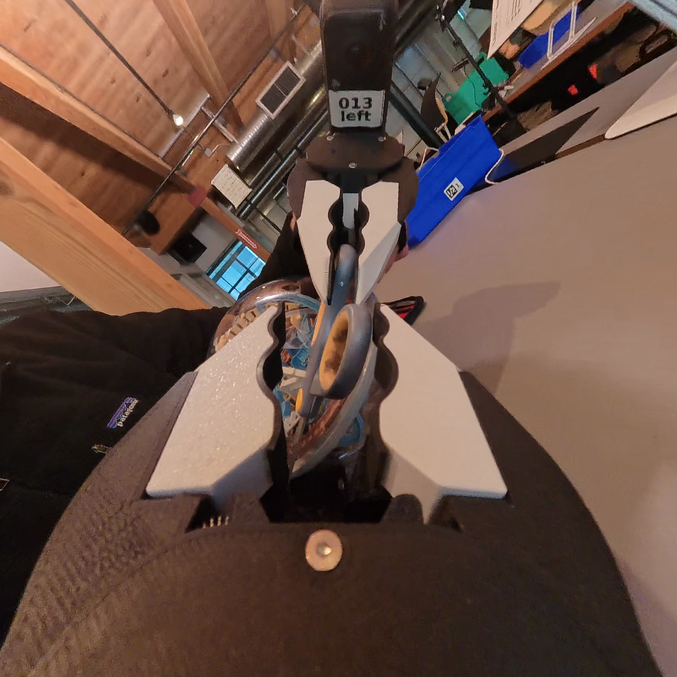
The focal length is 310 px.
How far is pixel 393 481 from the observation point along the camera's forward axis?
2.85 inches

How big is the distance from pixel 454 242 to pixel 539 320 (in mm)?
354

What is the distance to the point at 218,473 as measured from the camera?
6.4cm

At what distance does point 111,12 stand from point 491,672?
4.106m

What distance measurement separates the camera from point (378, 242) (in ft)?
0.614

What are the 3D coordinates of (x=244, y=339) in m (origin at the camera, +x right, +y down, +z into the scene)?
(-0.032, 0.001, 0.105)

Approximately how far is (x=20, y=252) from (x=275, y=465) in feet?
3.826

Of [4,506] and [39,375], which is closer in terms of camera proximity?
[4,506]

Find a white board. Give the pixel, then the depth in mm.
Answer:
(659, 86), 381 mm

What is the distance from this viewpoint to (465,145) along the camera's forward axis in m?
0.694

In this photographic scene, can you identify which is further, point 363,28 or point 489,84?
point 489,84

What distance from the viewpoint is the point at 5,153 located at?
32.14 inches

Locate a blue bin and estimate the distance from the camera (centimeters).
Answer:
[454,182], 71.6 centimeters

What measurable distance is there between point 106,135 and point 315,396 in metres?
3.964

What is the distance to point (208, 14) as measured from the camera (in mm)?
3206

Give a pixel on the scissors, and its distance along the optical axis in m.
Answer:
(359,366), 0.133 m

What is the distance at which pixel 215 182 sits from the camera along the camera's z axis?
285.8cm

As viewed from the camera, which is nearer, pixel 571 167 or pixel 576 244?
pixel 576 244

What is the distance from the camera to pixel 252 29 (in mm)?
3878

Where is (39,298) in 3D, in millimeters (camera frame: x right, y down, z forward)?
(-2507, -330, 2510)
